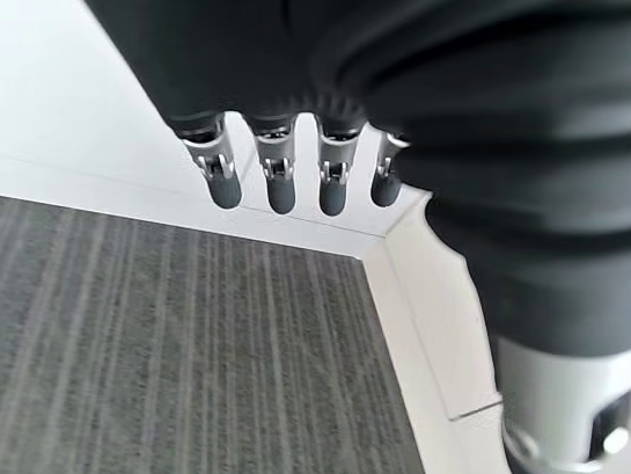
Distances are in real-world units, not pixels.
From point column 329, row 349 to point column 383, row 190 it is 23 inches.
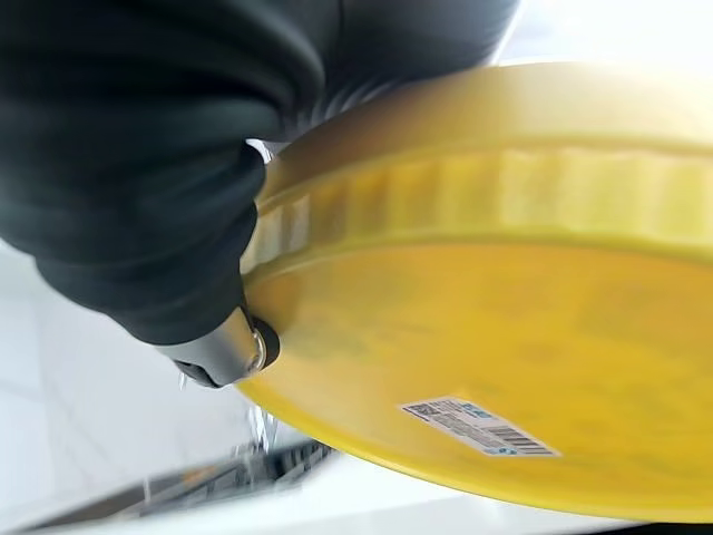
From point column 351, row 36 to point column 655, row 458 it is 7 inches.
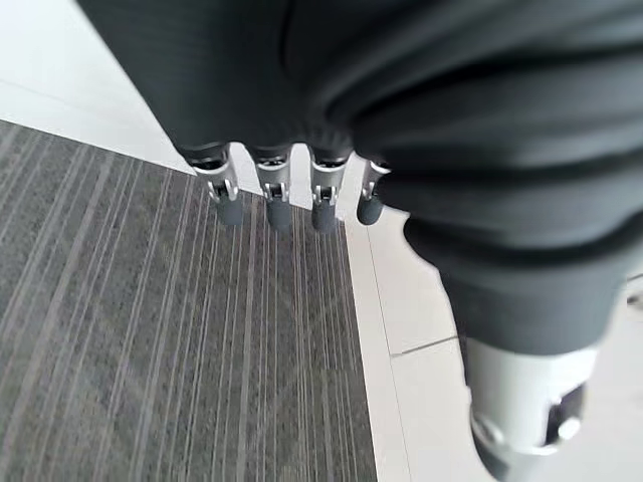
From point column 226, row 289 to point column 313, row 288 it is 8 inches.
